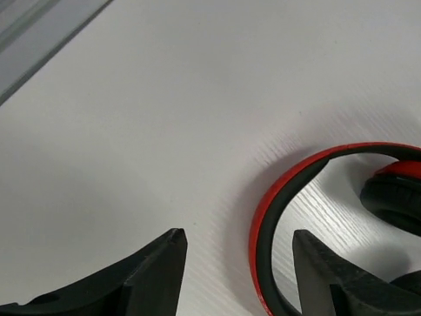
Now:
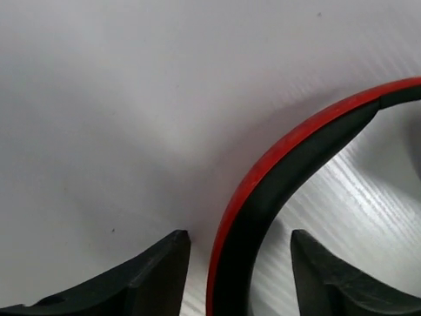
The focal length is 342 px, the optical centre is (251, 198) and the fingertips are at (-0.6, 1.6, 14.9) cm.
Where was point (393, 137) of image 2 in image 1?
[339, 172]
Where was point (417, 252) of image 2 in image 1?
[358, 237]
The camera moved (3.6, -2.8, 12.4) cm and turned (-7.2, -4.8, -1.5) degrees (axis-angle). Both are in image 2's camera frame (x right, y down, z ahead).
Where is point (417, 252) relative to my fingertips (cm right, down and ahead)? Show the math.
Match in image 1: (358, 237)
Lens distortion: small
With the camera's turn undone = (358, 237) rotated by (7.2, 4.8, 1.5) degrees = (389, 198)
Disparity in y = 198 - 252 = -54 px
Pixels from centre = 198 - 198 = 0 px
Depth = (focal length * move down - pixels from centre * move ahead) / disparity = (342 * (-2.8) - 0 * 12.4) / (-54) = (-957.6 - 0) / (-54) = -957.6 / (-54) = 17.7 cm
Right of the camera ≈ 8.7 cm
Down from the camera ≈ 2.9 cm
From the fingertips = (right, down, depth) - fingertips = (8.7, 2.9, 17.7) - (-0.6, 1.6, 14.9) = (9.3, 1.3, 2.8) cm
Would the fingertips close on that exact spot? no
